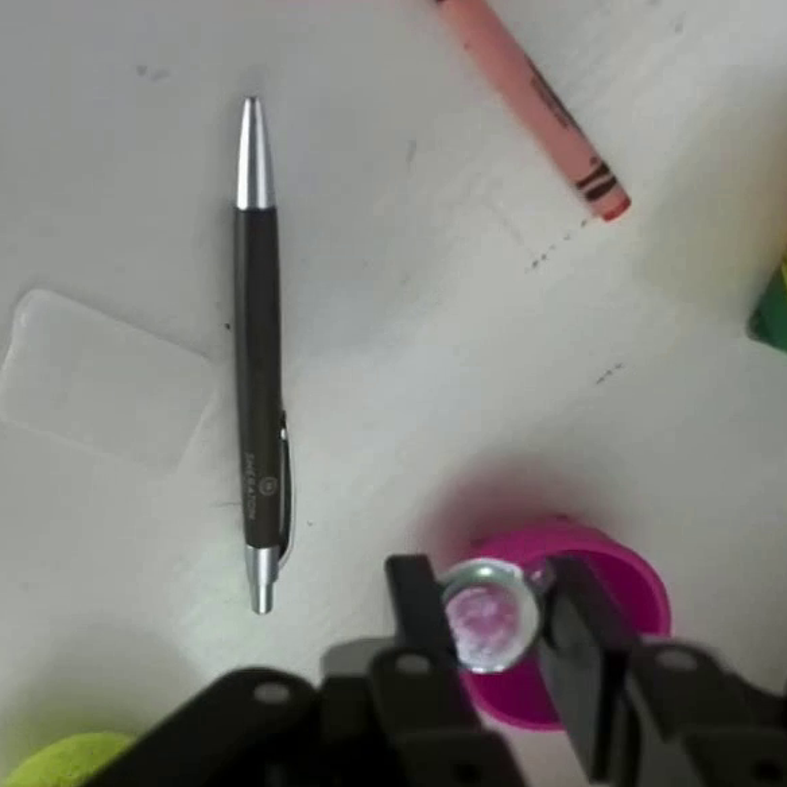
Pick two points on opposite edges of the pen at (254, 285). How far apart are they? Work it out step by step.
Physical size ~ 13.7 cm
Edges: (244, 99), (272, 606)
Size in pixels = sqrt((272 - 244)**2 + (606 - 99)**2) = 508 px
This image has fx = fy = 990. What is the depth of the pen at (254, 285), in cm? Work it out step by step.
Depth = focal length * physical size / size in pixels = 990 * 13.7 / 508 = 26.7 cm
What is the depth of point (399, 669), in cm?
12.7
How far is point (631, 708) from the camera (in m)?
0.123
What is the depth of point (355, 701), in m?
0.128
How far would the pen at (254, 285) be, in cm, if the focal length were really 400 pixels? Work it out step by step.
Depth = focal length * physical size / size in pixels = 400 * 13.7 / 508 = 10.8 cm
